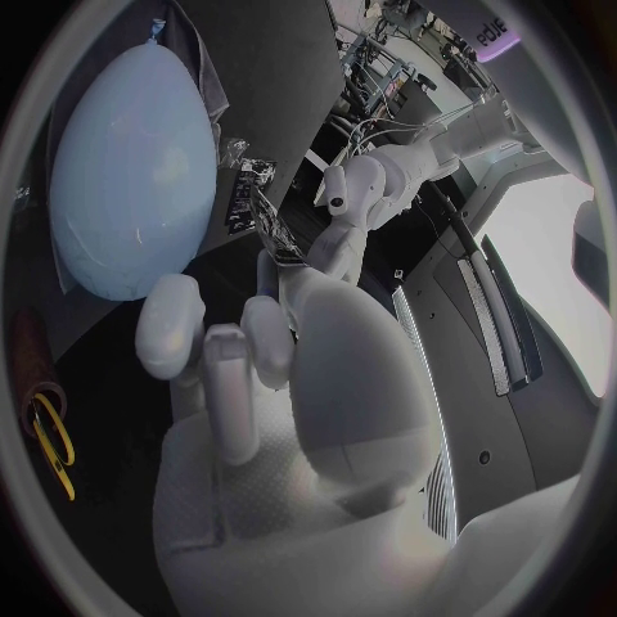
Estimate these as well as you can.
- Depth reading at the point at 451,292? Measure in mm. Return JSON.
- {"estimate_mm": 1578}
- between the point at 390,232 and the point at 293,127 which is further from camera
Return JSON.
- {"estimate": "point at 390,232"}
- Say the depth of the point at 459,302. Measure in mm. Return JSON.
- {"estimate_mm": 1408}
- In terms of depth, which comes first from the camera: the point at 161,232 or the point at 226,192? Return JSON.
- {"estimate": "point at 161,232"}
